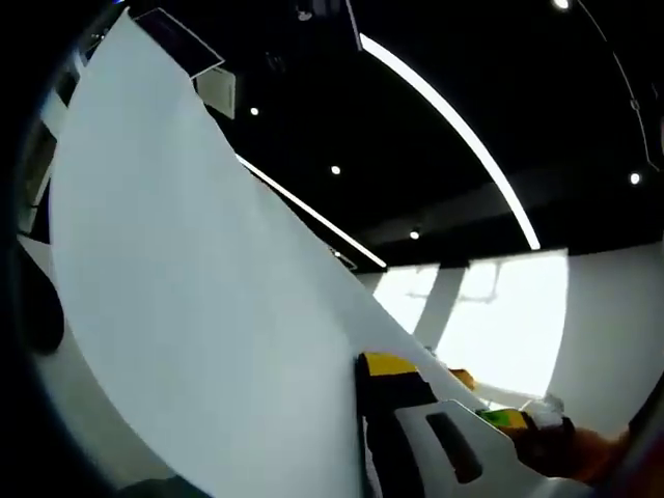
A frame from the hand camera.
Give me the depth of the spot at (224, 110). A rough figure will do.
232cm

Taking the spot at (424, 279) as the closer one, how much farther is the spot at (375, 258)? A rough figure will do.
97cm

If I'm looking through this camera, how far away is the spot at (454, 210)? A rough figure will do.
266cm

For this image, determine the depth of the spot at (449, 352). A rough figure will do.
250cm

